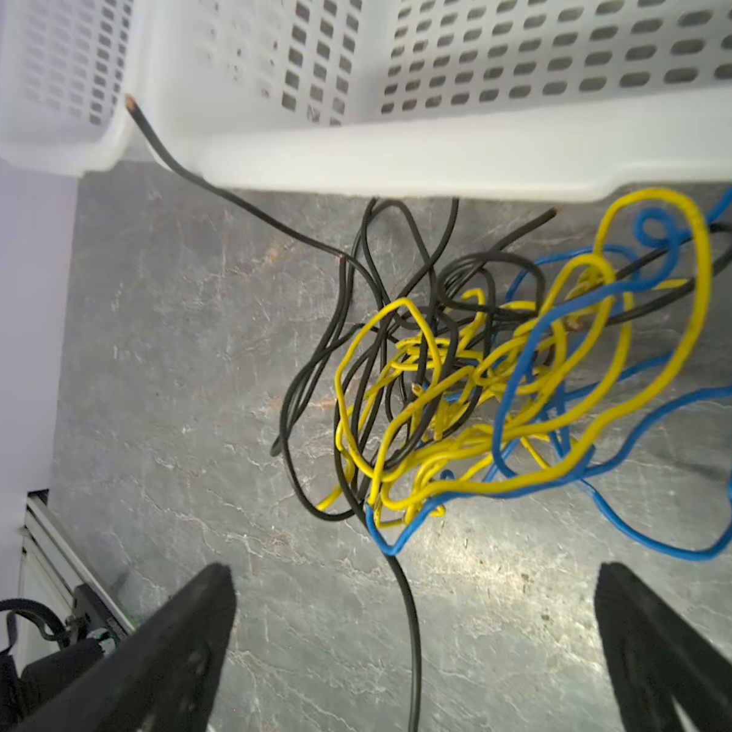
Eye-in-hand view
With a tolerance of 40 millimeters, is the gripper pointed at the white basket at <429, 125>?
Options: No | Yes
No
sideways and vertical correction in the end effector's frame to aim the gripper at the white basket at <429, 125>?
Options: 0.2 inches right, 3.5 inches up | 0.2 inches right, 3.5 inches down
0.2 inches right, 3.5 inches up
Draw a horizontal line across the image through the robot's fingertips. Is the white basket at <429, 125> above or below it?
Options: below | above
above
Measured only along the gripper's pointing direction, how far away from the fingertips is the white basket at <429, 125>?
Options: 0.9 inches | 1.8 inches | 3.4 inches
1.8 inches
